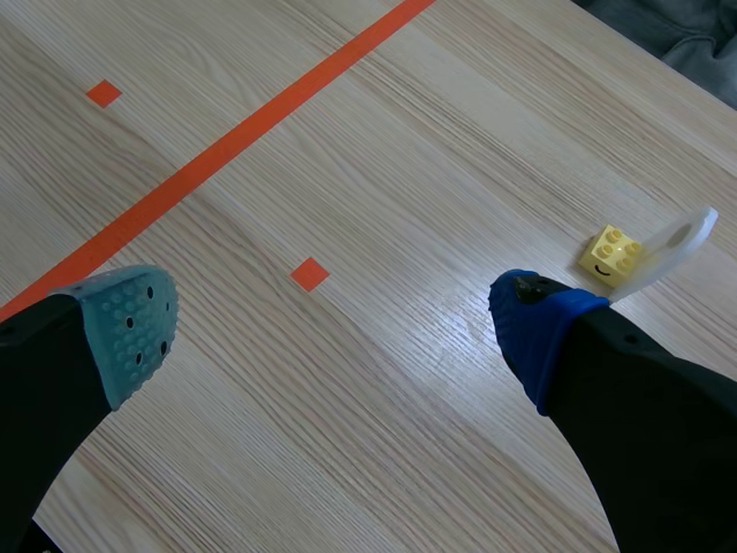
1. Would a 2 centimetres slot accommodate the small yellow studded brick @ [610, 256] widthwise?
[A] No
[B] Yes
[A]
